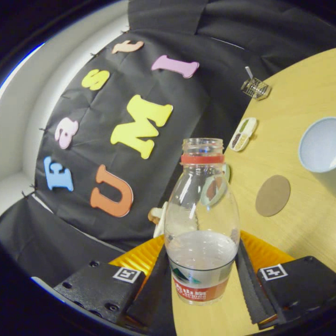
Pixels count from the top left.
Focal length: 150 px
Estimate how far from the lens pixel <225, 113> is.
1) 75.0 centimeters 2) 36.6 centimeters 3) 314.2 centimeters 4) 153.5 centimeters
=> 1
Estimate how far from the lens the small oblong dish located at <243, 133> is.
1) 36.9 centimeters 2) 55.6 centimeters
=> 2
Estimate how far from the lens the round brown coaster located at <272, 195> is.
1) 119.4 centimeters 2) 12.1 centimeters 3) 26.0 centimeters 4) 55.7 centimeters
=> 3
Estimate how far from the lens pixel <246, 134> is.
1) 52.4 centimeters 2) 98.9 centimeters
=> 1
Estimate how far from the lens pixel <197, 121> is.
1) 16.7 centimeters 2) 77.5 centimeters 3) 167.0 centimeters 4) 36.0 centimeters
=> 2
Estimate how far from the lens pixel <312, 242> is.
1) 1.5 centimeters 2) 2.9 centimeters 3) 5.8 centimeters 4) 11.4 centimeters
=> 4
